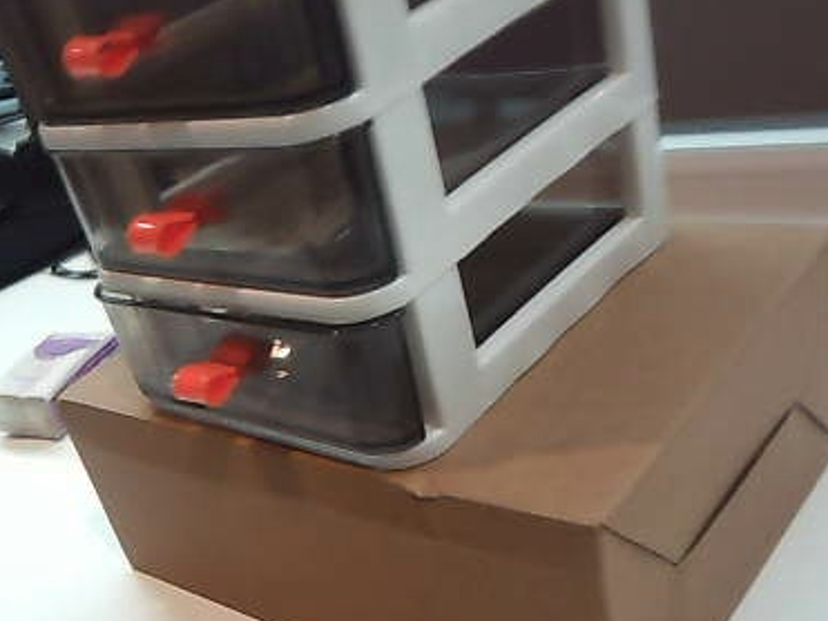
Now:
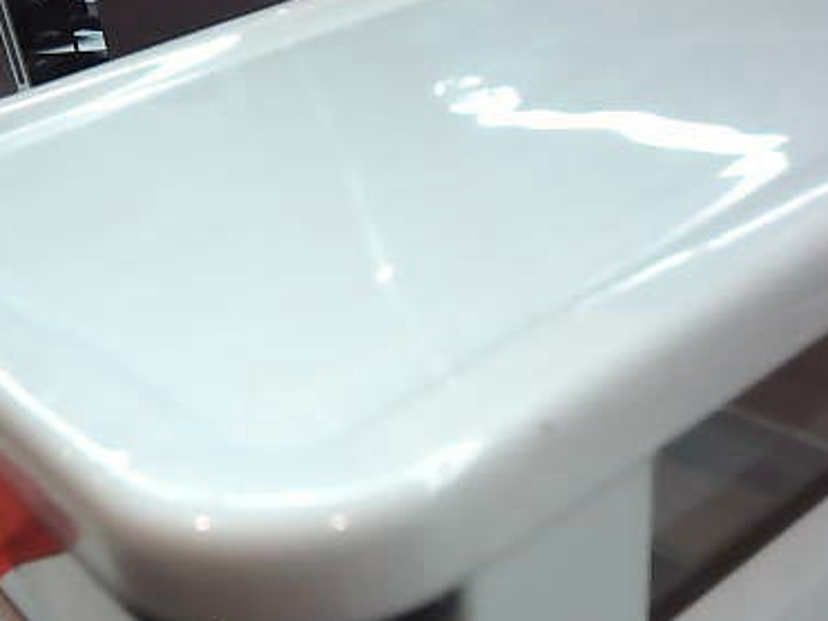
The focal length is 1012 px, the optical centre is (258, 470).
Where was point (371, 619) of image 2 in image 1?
out of view
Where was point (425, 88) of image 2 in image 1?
out of view
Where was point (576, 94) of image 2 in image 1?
out of view
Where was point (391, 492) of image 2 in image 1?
out of view
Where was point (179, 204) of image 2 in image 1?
out of view
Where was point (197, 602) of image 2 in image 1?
out of view
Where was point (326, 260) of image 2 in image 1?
out of view
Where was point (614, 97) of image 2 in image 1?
out of view
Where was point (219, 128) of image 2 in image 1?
out of view
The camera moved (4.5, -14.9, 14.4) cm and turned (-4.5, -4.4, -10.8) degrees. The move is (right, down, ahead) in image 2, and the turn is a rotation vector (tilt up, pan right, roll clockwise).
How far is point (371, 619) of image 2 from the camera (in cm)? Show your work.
Same point in image 1: out of view, so can't triangulate
Depth ≈ 7.5 cm
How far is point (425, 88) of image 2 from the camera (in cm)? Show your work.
Same point in image 1: out of view, so can't triangulate
Depth ≈ 13.8 cm
